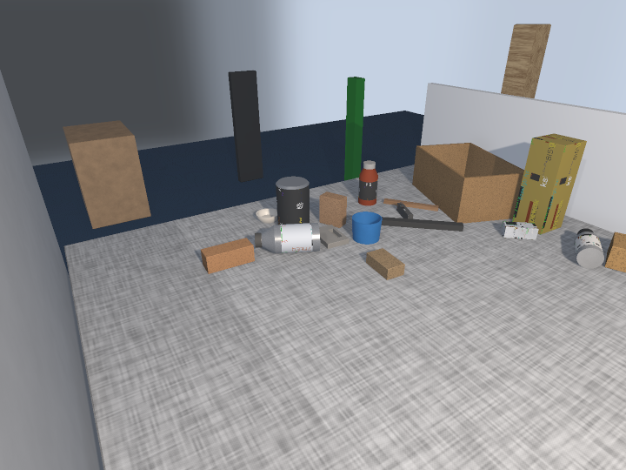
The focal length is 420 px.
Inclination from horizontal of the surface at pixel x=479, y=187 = 90°
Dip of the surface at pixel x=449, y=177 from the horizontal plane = 90°
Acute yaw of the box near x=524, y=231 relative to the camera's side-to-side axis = 9°
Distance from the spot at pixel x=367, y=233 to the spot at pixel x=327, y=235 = 8.8 cm
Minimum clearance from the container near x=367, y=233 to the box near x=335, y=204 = 4.0 cm
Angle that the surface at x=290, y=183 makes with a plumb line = 89°
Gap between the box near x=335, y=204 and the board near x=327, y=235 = 1.3 cm
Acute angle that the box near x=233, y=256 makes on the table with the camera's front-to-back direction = 61°
